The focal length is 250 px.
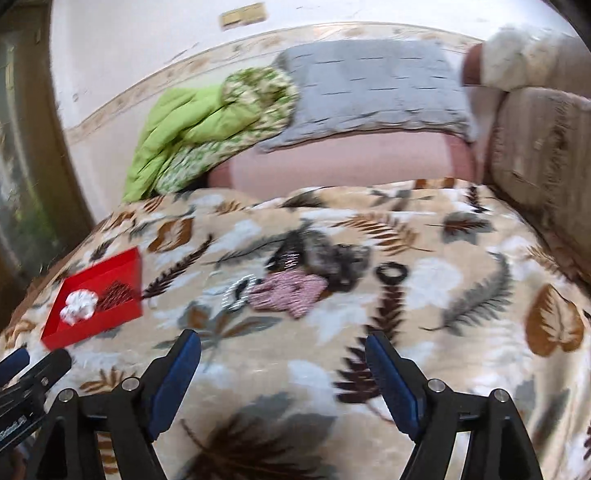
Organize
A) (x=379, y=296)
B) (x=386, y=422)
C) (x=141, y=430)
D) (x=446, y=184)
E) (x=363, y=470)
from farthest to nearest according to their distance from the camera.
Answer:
(x=446, y=184), (x=379, y=296), (x=386, y=422), (x=363, y=470), (x=141, y=430)

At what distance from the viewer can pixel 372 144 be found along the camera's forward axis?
2.041 feet

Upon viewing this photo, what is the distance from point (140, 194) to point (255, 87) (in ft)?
1.746

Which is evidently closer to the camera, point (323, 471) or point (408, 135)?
point (323, 471)

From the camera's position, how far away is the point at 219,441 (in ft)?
0.528

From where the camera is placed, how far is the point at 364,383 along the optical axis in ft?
0.695

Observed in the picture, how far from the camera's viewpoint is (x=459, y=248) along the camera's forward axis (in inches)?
14.52

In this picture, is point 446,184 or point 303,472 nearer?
point 303,472

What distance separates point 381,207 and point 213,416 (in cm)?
51.1

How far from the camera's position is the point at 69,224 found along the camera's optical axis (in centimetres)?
88.5

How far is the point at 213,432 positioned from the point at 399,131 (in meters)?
0.750

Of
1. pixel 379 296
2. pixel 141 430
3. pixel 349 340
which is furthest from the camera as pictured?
pixel 379 296

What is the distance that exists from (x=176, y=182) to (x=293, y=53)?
56.7 cm

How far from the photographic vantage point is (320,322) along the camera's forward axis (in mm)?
302

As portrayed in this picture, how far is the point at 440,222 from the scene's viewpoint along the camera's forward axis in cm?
45.6

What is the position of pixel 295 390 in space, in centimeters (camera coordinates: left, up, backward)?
(-0.1, -14.6, -21.2)

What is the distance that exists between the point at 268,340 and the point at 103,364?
0.243 m

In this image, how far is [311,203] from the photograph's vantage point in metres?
0.605

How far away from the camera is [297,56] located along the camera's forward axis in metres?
0.630

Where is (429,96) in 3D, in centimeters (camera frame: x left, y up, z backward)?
(-38.8, 42.6, -56.4)

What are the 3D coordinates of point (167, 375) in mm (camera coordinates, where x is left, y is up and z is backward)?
(44, -46, -68)

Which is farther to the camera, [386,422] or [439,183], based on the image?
[439,183]

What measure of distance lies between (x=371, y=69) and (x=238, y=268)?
66.6cm
